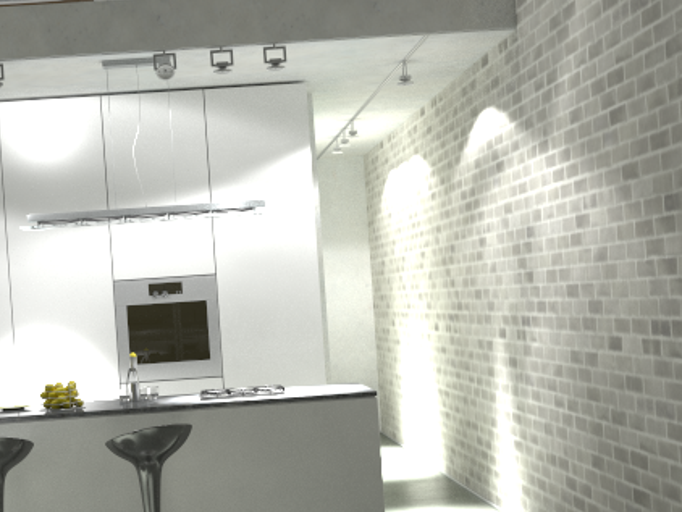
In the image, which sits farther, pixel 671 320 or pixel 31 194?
pixel 31 194

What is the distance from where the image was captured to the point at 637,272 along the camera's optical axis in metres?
6.52

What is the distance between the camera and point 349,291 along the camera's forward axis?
15557mm

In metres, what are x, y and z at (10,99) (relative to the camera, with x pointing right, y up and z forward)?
(-2.24, 1.07, 9.65)

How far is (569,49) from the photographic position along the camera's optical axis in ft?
24.3

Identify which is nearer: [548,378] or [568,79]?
[568,79]

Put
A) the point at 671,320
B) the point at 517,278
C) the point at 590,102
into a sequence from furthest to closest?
the point at 517,278 > the point at 590,102 > the point at 671,320

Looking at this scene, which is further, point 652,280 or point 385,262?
point 385,262

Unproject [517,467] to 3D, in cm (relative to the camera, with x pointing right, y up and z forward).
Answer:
(111, -134, 910)

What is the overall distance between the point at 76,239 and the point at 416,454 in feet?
15.3

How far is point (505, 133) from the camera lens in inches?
351

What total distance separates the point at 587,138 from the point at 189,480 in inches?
110

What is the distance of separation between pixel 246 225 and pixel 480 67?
6.14ft

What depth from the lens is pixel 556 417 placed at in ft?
26.5

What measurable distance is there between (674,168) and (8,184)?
5115 mm

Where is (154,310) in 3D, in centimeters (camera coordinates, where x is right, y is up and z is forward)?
(-127, -37, 968)

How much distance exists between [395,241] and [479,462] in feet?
12.4

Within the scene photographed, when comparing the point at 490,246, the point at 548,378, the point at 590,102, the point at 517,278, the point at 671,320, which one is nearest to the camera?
the point at 671,320

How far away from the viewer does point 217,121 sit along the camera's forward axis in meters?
9.77

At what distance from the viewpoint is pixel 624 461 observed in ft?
22.5

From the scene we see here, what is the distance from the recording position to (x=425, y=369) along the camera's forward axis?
40.7 feet

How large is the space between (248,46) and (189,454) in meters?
2.39

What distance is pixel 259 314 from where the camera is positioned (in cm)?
976
